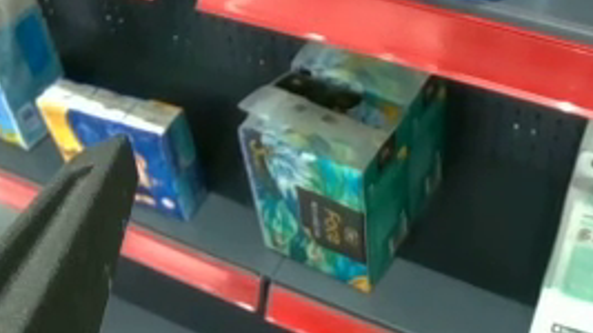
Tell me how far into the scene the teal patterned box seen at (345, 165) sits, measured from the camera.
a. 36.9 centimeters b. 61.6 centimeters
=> b. 61.6 centimeters
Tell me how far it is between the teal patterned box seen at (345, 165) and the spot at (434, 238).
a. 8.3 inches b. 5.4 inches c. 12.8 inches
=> a. 8.3 inches
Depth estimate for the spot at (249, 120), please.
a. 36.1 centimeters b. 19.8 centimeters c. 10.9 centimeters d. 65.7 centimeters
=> d. 65.7 centimeters
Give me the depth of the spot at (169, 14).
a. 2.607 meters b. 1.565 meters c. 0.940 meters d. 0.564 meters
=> c. 0.940 meters
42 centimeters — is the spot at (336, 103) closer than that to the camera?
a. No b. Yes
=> a. No
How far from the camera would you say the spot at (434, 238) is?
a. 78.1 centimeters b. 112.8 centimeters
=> a. 78.1 centimeters
